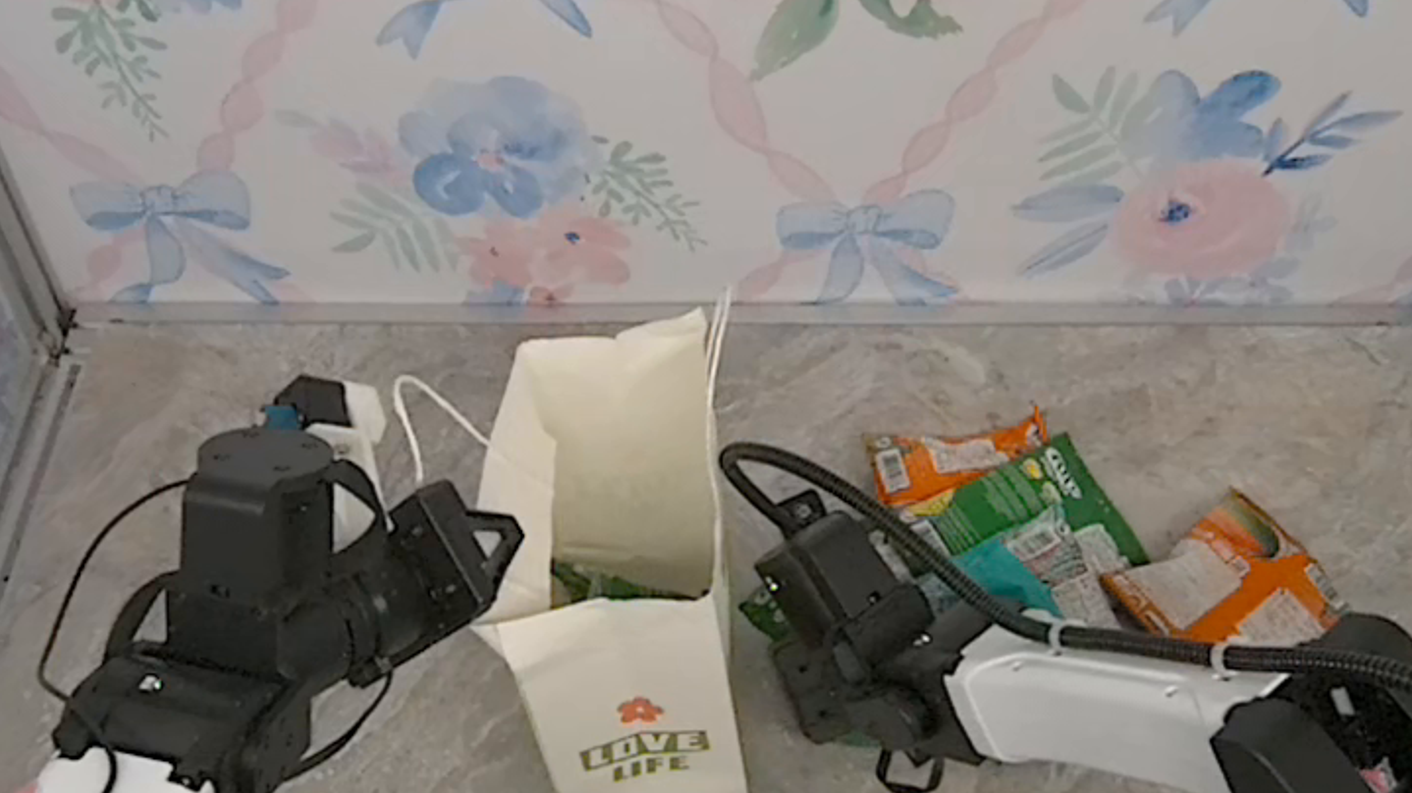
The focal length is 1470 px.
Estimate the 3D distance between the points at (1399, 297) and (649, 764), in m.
0.827
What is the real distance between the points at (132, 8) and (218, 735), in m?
0.681
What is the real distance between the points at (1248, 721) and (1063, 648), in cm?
13.0
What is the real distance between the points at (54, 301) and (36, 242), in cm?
5.9
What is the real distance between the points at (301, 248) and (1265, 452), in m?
0.795
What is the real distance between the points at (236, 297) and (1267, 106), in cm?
85.1
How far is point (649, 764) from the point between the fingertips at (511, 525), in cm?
16.6
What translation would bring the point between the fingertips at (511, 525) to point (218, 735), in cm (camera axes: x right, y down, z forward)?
-8.7, 7.1, -24.3
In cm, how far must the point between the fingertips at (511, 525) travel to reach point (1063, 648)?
30.4
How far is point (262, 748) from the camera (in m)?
0.576
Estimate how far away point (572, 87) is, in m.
1.102
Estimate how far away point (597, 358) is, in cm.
87.0
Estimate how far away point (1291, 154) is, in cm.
115.6
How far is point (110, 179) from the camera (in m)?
1.163
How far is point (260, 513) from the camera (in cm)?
58.8
